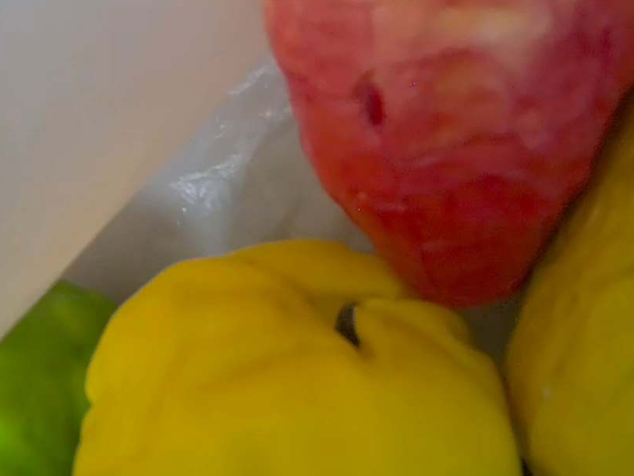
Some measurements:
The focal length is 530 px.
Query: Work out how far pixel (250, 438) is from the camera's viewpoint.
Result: The depth is 6.5 centimetres.
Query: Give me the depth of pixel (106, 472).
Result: I'd say 6.9 centimetres.
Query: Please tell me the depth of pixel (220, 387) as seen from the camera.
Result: Maybe 6.8 centimetres.
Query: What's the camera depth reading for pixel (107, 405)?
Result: That's 7.4 centimetres.
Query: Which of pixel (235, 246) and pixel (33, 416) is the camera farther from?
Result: Pixel (235, 246) is the more distant one.
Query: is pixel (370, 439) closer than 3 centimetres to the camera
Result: no
